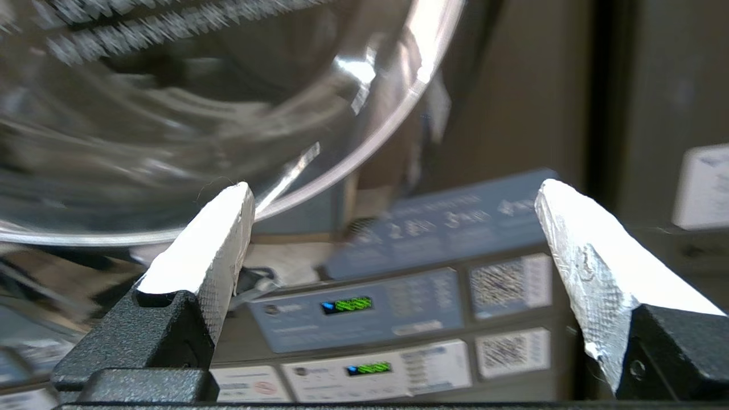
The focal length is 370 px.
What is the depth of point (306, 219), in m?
0.436
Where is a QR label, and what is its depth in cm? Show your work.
Location: (512, 353)
Edges: (477, 358), (549, 348)
Size in the image = √((549 − 477)² + (358 − 348)²) = 73 px
Physical size ≈ 10.7 cm
Depth = focal length × physical size / size in the image = 370 × 10.7 / 73 = 54.2 cm
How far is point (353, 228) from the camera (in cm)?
44.1
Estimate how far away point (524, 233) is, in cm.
44.6
